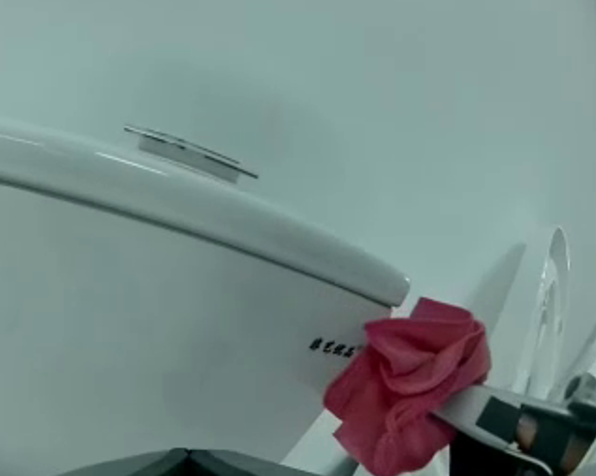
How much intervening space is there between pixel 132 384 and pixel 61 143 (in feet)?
0.47

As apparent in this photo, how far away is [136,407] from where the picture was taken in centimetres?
14.1

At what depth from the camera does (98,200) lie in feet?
0.35

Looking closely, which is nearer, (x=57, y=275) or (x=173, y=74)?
(x=57, y=275)

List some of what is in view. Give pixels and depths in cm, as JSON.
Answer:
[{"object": "cloth", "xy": [407, 382], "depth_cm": 18.0}]

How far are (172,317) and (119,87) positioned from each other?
0.29m

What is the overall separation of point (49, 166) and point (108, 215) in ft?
0.11

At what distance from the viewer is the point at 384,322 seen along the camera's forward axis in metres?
0.19

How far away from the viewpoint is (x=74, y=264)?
0.350ft

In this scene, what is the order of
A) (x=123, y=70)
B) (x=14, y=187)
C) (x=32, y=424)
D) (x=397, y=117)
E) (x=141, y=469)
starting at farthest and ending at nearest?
1. (x=397, y=117)
2. (x=123, y=70)
3. (x=32, y=424)
4. (x=14, y=187)
5. (x=141, y=469)

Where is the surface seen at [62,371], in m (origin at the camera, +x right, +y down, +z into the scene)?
(-0.133, 0.074, 0.113)

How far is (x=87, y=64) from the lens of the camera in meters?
0.26

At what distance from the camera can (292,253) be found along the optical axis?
0.16 m

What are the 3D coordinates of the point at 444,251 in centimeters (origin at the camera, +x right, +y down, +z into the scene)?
(28.1, 1.6, 57.0)

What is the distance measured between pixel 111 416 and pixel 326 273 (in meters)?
0.17

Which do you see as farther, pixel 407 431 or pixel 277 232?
pixel 407 431

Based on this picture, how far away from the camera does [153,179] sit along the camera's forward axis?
0.12 m

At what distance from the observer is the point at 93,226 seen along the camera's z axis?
108 mm
